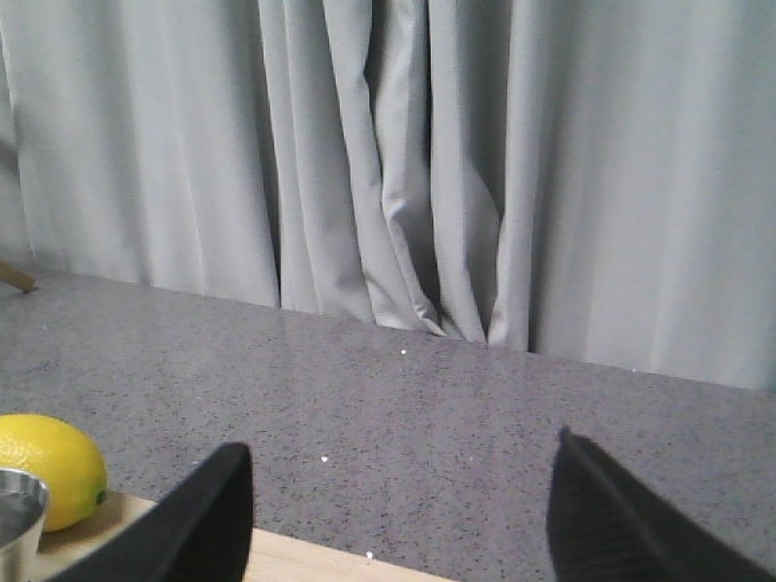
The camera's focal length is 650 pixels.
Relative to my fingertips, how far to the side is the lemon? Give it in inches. left 8.0
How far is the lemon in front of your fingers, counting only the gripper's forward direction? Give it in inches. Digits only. 8.7
